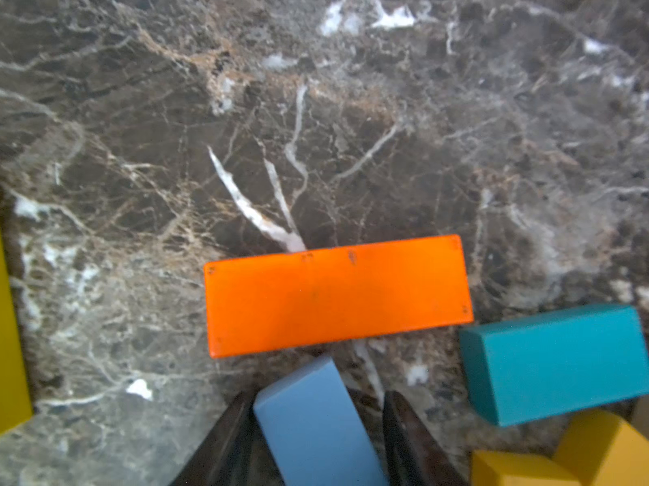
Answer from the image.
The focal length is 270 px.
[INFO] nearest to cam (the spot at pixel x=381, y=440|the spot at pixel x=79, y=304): spot at pixel x=381, y=440
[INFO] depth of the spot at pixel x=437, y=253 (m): 0.097
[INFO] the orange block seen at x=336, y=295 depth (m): 0.091
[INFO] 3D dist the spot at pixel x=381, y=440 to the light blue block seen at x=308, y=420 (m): 0.022
